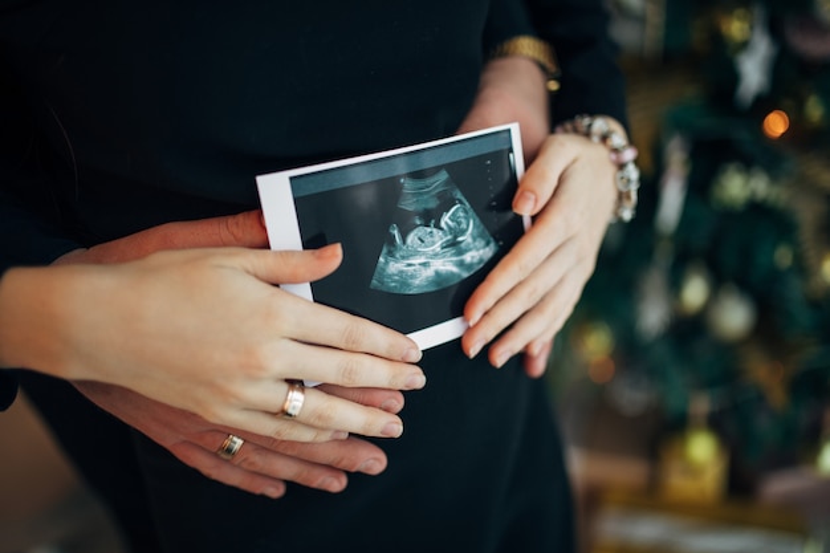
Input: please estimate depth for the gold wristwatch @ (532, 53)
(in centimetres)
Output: approximately 41.8 centimetres
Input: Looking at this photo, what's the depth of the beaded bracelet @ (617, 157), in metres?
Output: approximately 0.406 metres
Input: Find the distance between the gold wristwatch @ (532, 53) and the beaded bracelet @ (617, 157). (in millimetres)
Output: approximately 61 millimetres
